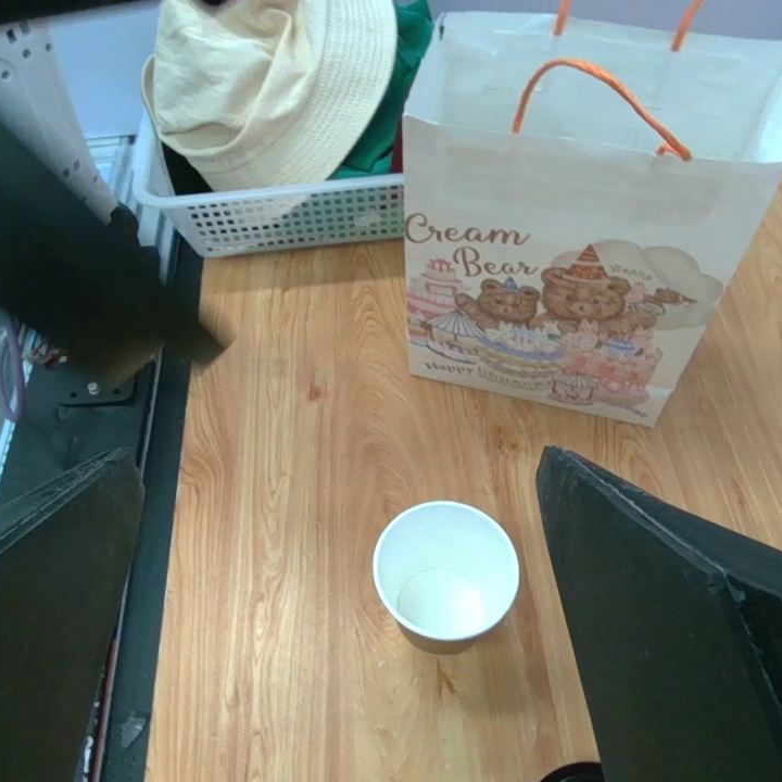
From the fingertips, how far forward (along the gripper axis) is the bag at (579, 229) (mm)? -> 265 mm.
How much more forward travel do the fingers need to be level with the cup (mm)? -> Around 144 mm forward.
distance left right from fingers to the cup (mm)? -> Probably 73 mm to the right.
What left-right shift would put the TCP in line with the bag (mm)? -> About 145 mm to the right, I think.
